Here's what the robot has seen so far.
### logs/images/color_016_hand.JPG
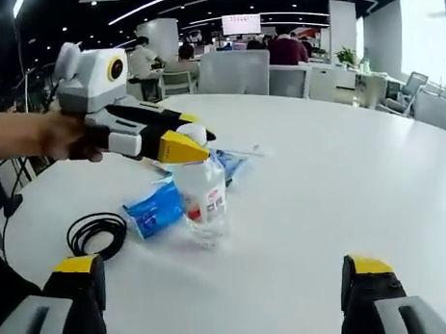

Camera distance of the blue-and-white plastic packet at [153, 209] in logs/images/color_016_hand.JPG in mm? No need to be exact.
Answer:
329
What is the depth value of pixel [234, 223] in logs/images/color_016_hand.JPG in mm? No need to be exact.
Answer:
331
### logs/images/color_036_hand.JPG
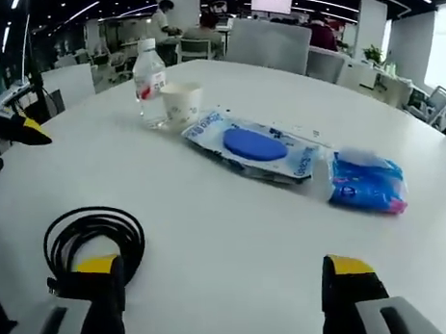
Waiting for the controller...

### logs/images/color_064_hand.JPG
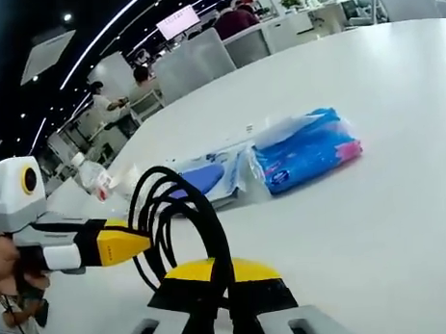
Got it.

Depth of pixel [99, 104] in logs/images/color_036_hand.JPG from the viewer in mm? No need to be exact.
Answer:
534
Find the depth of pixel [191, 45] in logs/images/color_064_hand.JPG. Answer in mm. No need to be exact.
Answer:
1016
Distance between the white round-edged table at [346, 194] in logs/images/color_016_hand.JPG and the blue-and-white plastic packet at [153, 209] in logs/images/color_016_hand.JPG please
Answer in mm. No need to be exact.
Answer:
371
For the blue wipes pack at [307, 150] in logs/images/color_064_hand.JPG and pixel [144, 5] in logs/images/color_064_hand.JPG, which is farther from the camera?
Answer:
pixel [144, 5] in logs/images/color_064_hand.JPG
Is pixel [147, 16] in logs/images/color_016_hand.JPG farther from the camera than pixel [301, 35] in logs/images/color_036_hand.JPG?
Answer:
Yes
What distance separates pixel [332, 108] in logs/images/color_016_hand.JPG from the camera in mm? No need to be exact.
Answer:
830
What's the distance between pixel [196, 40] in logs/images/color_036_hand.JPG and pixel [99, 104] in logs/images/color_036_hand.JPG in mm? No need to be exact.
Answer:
2391
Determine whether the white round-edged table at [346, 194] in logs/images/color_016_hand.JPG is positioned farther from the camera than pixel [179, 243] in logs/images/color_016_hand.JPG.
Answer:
Yes
